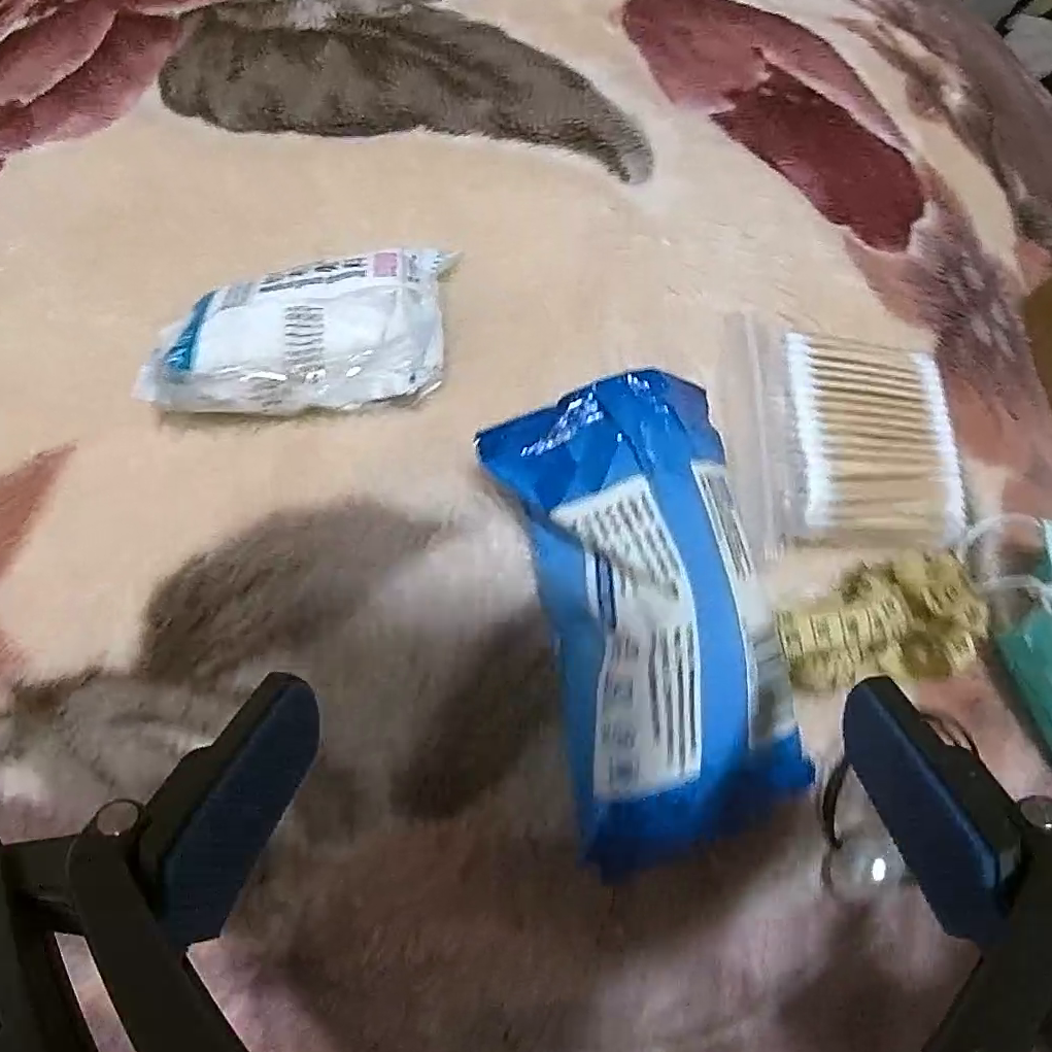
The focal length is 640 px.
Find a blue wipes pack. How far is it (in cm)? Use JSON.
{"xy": [663, 597], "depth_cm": 13.6}
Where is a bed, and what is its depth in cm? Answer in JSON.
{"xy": [74, 454], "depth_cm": 15.5}
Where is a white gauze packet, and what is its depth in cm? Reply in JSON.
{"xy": [297, 345], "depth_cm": 15.7}
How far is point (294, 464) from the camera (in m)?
0.16
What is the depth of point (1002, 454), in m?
0.23
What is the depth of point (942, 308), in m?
0.26
